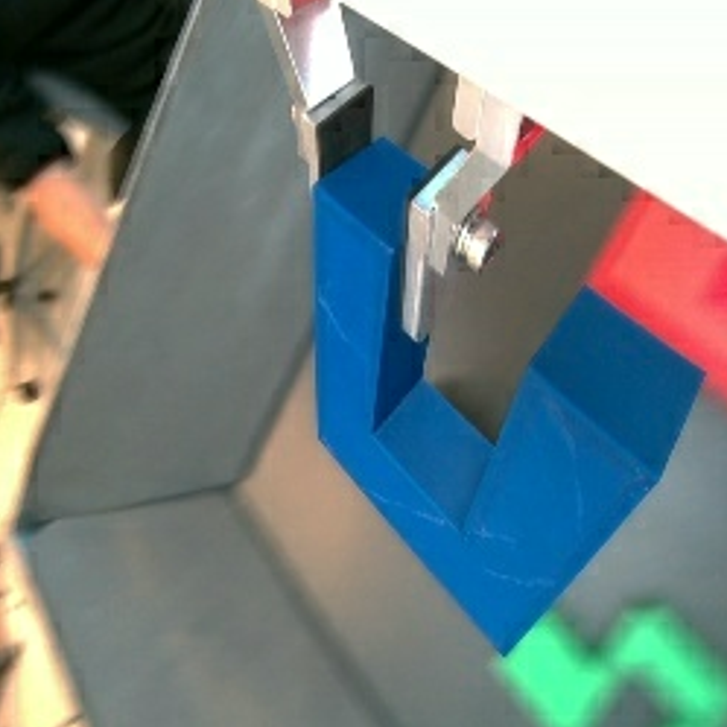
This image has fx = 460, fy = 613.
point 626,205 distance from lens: 374 mm
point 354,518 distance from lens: 466 mm
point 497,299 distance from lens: 417 mm
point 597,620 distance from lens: 363 mm
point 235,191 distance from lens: 453 mm
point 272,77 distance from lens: 434 mm
